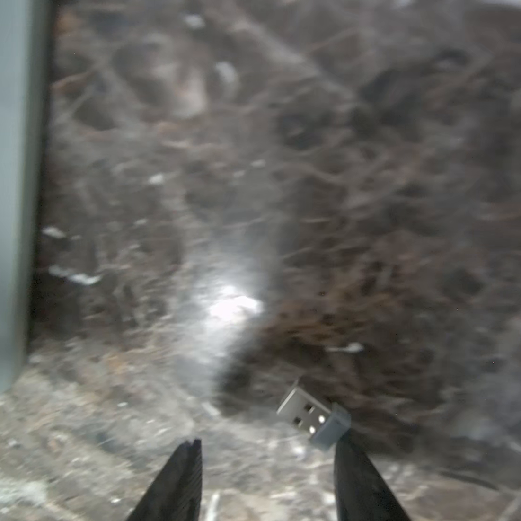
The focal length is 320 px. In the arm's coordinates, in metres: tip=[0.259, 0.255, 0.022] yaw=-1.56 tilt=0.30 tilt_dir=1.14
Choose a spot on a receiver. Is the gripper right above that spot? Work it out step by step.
Receiver: pixel (314, 417)
Spot straight below the gripper: (273, 429)
Offset right in the image ≈ 0.013 m
Offset up in the image ≈ 0.010 m
Image right, in the arm's axes = (cos(yaw), sin(yaw)) = (cos(-1.56), sin(-1.56)) = (0.011, -1.000)
Image up, in the arm's axes = (-sin(yaw), cos(yaw)) = (1.000, 0.011)
Move = offset right × image right + offset up × image up = 0.013 × (0.011, -1.000) + 0.010 × (1.000, 0.011) = (0.010, -0.013) m
New position = tip + move = (0.259, 0.255) + (0.010, -0.013) = (0.269, 0.242) m
Length of the move = √(0.010² + (-0.013)²) = 0.016 m
Lined up (within 0.02 m)? 0.016 < 0.02, so yes
